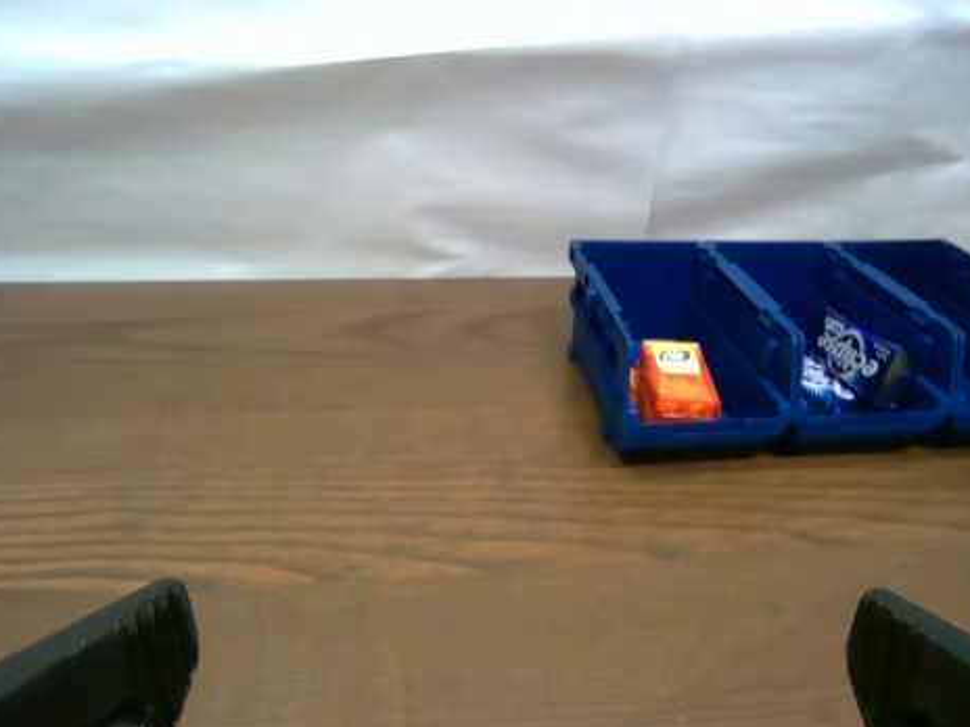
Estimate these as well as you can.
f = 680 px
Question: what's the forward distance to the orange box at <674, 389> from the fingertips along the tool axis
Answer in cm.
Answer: The orange box at <674, 389> is 28.0 cm ahead.

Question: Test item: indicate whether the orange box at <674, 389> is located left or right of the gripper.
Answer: I'd say right.

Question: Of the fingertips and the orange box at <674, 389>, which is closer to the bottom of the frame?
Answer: The fingertips are closer to the bottom edge than the orange box at <674, 389>.

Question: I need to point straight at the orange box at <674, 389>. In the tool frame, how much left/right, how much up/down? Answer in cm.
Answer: Move the gripper 7.7 cm to the right and 10.6 cm down.

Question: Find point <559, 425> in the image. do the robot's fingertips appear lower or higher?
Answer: In the image, the robot's fingertips appear lower than point <559, 425>.

